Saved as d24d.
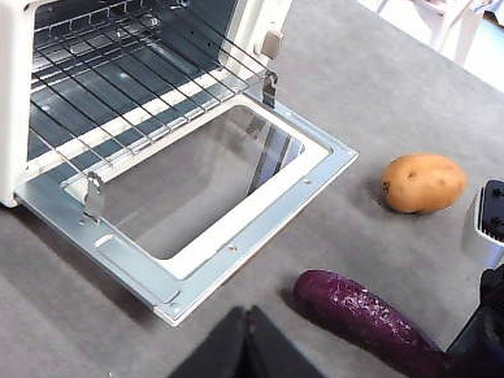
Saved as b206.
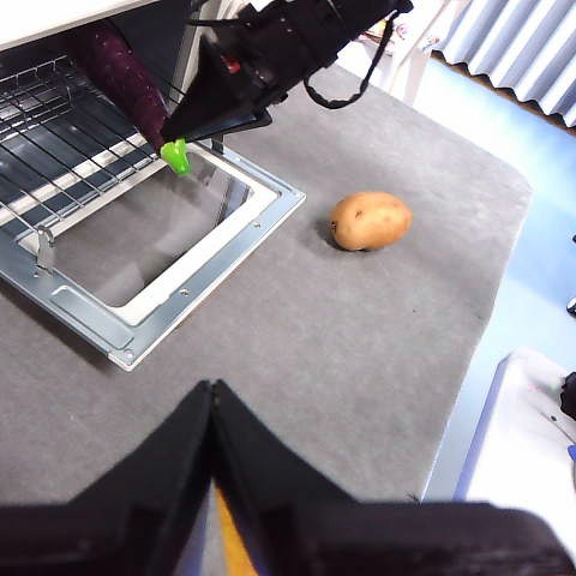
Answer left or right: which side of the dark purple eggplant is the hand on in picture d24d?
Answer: Left
